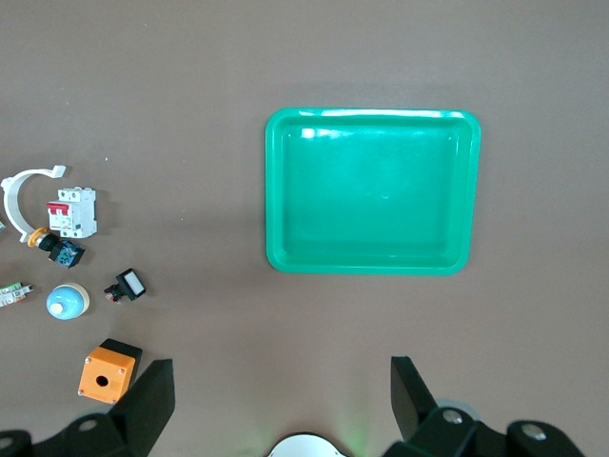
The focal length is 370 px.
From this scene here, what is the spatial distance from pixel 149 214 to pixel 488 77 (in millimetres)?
595

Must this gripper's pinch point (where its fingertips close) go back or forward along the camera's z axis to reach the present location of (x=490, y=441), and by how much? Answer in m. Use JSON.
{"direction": "back", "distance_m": 0.064}

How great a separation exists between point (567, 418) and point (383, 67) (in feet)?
2.374

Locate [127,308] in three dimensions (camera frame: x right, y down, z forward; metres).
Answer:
(-0.326, 0.144, 0.667)

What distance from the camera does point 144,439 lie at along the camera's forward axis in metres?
0.122

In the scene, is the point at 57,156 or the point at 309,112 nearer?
the point at 309,112

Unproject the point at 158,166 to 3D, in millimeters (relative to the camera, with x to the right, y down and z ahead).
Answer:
(-247, -106, 612)

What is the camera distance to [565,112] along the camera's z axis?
576 millimetres

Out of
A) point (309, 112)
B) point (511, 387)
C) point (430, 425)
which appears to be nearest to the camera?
point (430, 425)

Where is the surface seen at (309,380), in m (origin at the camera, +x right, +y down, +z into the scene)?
(0.006, 0.281, 0.686)

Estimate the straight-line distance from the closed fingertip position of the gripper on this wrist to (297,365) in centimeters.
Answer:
55.1

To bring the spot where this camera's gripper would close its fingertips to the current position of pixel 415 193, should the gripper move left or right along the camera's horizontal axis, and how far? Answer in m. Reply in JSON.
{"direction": "right", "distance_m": 0.191}

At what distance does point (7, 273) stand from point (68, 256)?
0.480 ft

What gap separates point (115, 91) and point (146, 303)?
0.363 metres

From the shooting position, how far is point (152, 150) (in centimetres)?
60.7

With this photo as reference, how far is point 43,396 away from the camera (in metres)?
0.710

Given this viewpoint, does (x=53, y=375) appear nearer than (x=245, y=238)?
No

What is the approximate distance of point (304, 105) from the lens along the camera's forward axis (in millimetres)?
585

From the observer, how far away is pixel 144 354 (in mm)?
685

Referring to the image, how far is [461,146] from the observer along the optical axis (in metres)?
0.583

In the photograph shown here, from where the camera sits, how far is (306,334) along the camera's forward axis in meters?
0.667

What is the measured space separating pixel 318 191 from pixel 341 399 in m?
0.394

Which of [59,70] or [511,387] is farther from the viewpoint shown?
[511,387]

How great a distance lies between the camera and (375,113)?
0.568 metres

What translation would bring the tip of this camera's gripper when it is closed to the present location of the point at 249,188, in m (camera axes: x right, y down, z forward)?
(-0.084, -0.128, 0.452)

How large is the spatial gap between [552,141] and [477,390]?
1.505 ft

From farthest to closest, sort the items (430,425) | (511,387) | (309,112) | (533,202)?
(511,387) > (533,202) > (309,112) > (430,425)
